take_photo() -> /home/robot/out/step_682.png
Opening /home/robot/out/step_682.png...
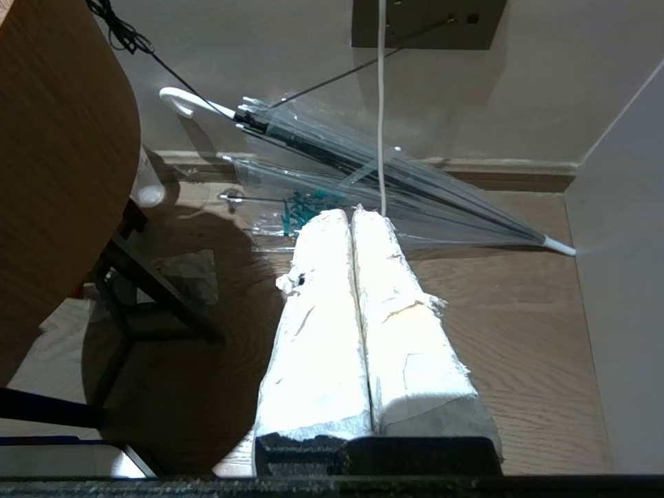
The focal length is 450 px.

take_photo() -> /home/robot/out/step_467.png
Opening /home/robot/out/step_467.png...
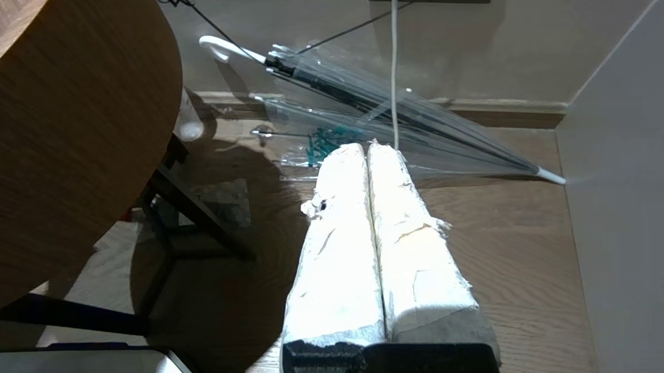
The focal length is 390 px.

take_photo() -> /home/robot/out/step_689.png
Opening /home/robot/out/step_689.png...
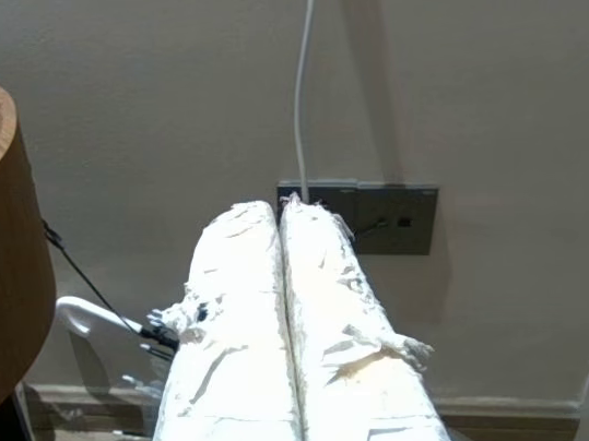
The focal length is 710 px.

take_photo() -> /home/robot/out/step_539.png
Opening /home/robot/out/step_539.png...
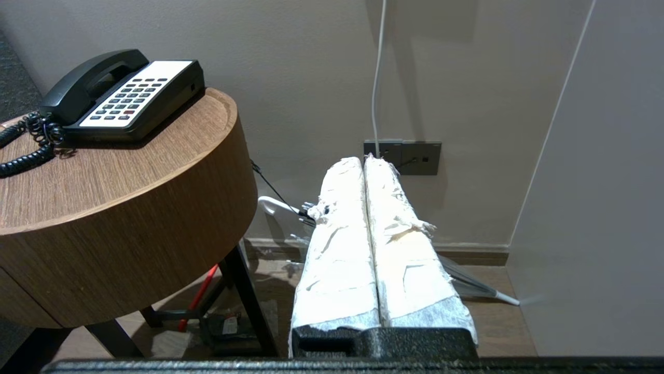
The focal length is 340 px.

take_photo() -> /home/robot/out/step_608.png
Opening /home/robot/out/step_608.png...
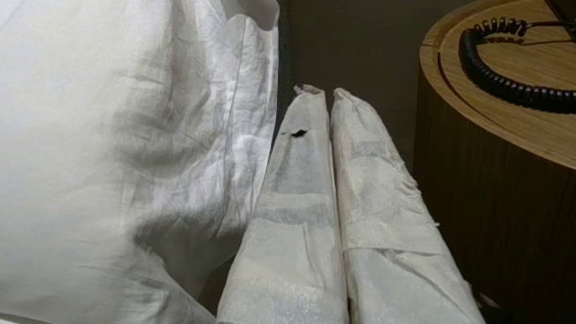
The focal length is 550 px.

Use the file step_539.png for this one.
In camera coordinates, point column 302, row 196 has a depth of 894 millimeters.
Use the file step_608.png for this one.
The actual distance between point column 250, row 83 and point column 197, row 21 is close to 72 millimeters.
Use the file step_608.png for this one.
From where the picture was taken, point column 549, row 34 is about 532 millimeters away.
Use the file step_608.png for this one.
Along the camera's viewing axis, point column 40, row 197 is 296 millimeters out.
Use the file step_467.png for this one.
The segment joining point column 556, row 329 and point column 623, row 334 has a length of 111 millimeters.
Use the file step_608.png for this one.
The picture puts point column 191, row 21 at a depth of 457 millimeters.
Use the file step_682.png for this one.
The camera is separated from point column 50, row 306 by 301 millimeters.
